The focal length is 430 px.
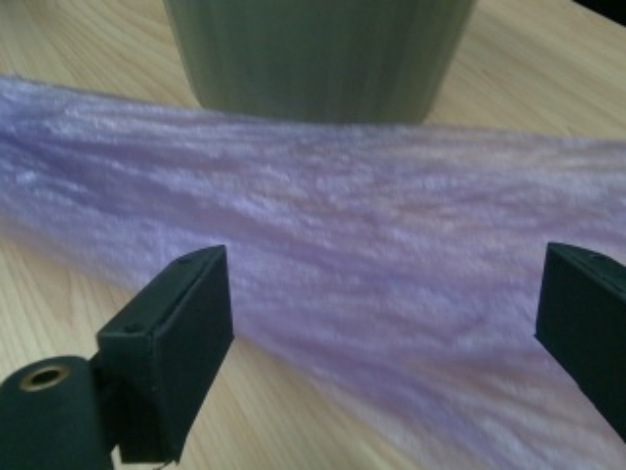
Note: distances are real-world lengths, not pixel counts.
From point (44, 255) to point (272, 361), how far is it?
4.30 inches

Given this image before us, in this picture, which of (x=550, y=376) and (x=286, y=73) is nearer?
(x=550, y=376)

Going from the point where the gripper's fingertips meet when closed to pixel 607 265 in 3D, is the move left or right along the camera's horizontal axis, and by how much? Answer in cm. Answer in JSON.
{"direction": "right", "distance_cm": 4.0}

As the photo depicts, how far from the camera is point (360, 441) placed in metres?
0.15

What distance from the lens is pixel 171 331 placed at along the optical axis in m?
0.07

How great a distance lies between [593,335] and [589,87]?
0.976ft

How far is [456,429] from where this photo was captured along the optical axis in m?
0.15

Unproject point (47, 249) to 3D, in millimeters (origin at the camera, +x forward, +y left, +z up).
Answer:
(190, 113, -6)

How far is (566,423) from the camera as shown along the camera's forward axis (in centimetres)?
15.2

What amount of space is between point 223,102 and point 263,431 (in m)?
0.17

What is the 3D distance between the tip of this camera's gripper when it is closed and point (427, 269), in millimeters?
89

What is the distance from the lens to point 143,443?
0.220 ft

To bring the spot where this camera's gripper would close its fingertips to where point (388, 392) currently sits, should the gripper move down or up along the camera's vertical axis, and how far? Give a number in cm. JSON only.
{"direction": "down", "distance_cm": 5.2}

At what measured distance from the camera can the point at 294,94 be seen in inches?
8.45

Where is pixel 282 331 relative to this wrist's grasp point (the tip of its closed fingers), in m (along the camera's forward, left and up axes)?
(0.060, 0.029, -0.032)

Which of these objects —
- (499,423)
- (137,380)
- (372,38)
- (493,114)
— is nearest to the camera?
(137,380)

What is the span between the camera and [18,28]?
0.30 metres

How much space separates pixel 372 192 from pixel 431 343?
0.09 metres

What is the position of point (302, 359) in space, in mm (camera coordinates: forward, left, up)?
(164, 4, -48)

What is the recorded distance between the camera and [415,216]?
0.697ft

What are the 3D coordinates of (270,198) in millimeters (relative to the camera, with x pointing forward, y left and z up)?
(215, 20, 18)

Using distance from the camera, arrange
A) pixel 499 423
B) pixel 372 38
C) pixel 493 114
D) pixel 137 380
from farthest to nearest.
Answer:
pixel 493 114 > pixel 372 38 > pixel 499 423 > pixel 137 380

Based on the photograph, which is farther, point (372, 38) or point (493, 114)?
point (493, 114)

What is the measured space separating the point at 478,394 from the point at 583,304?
94 mm

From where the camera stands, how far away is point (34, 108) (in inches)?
9.76

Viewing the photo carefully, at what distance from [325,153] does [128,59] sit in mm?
151

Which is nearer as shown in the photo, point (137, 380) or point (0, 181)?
point (137, 380)
